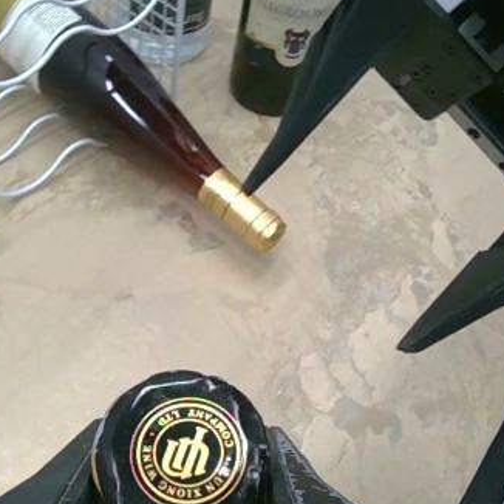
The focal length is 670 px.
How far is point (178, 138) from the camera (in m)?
0.482
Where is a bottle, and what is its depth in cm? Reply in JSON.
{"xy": [95, 74], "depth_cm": 49.2}
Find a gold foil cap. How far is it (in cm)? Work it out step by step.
Location: (223, 183)
Endpoints: (208, 180), (277, 241)
Size in pixels = √((277 - 208)² + (241 - 180)²) = 92 px
Physical size ≈ 6.6 cm
Depth = focal length × physical size / size in pixels = 670 × 6.6 / 92 = 48.1 cm
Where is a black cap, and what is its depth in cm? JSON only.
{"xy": [181, 430], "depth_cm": 11.4}
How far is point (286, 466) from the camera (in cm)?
11.9
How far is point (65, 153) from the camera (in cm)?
50.6
